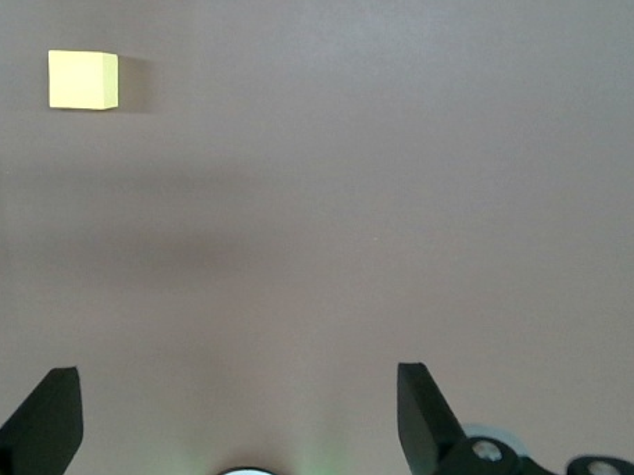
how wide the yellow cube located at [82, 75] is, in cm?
Around 7.4 cm across.
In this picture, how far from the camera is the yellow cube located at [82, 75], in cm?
The yellow cube located at [82, 75] sits about 59.0 cm away.
